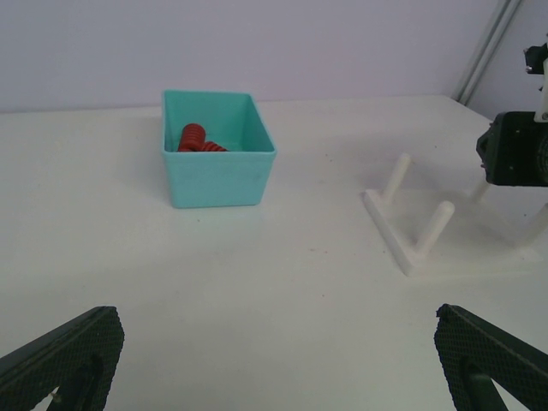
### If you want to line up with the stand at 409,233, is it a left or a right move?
Right

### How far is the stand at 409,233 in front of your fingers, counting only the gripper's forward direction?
23.5 centimeters

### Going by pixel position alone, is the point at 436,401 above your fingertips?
No

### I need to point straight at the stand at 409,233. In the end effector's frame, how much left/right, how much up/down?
14.3 centimeters to the right / 10.2 centimeters down

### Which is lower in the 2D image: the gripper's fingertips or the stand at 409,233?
The gripper's fingertips

